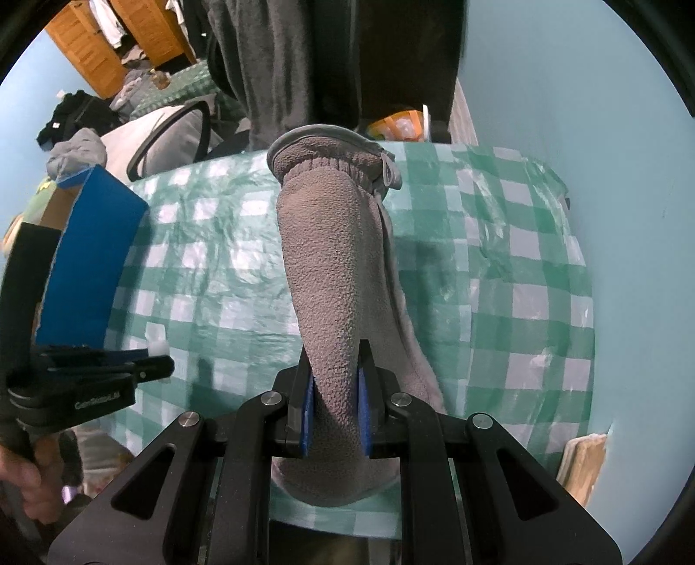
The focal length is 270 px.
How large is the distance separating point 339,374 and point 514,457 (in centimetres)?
6.7

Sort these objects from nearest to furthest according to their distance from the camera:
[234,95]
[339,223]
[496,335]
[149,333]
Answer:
[339,223], [496,335], [149,333], [234,95]

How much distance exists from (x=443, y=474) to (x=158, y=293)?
1.016 ft

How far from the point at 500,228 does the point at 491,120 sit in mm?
459

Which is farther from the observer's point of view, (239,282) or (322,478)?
(239,282)

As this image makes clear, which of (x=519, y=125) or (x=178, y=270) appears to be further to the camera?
(x=519, y=125)

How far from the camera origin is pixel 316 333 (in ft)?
0.341

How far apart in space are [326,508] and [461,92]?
3.434 feet

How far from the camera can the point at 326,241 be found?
11.5 centimetres

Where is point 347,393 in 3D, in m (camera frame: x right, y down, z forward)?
(0.004, 0.041, 0.092)

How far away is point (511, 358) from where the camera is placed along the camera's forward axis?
0.176 metres

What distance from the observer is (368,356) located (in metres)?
0.101

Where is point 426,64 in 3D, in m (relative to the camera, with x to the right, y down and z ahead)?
(0.305, -0.732, 0.644)

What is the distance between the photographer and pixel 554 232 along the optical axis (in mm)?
196

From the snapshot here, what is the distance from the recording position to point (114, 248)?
262 mm

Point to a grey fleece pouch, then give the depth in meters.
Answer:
[335,261], 0.114 meters

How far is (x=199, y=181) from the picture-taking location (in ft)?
0.964

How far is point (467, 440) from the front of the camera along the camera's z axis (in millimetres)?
59
